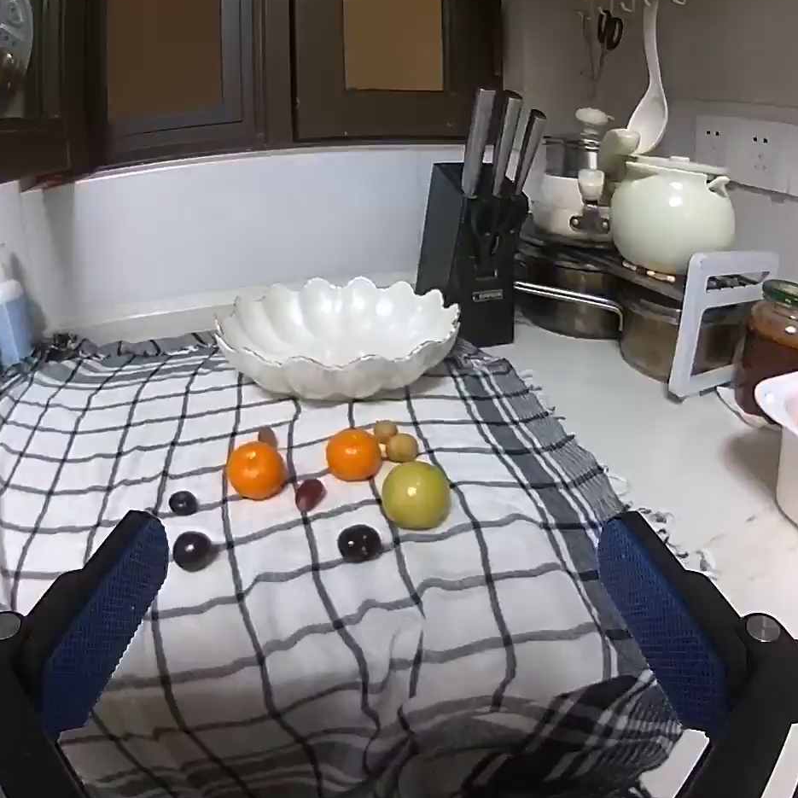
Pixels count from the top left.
1. If you counted objects on each side of the photo's vertical midline, which side's count, left or right, would leave out the jar located at (x=785, y=326)?
left
2. If a divider were set up midway between the jar located at (x=785, y=326) and the green-yellow fruit located at (x=416, y=495), which compartment would the jar located at (x=785, y=326) end up in, from the camera's view: left or right?
right
